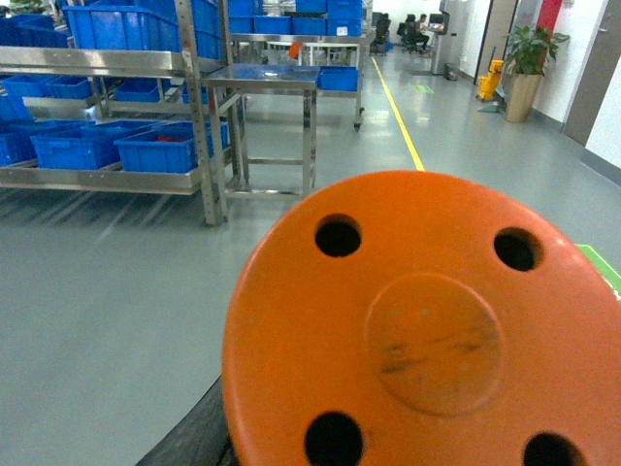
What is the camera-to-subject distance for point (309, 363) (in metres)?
0.067

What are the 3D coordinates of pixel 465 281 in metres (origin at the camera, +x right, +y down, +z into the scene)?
(0.027, 0.007, 0.073)

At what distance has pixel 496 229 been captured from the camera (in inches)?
3.07

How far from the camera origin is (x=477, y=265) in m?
0.074

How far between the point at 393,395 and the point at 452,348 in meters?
0.013

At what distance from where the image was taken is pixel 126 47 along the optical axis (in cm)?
165.0

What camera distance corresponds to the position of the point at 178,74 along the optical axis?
175.5 centimetres

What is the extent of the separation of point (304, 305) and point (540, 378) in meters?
0.042

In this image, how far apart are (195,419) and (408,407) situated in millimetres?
42

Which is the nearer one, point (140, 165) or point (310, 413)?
point (310, 413)

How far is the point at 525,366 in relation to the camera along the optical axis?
65mm

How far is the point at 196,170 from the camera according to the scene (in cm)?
202.8

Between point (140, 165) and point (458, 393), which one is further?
point (140, 165)

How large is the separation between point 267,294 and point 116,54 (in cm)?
196.5

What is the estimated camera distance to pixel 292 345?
2.71 inches

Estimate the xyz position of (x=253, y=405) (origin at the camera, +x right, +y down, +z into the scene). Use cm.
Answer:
(-1.1, 2.7, 6.4)

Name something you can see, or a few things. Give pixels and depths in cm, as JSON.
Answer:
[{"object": "orange cap", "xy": [427, 331], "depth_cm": 6.8}]
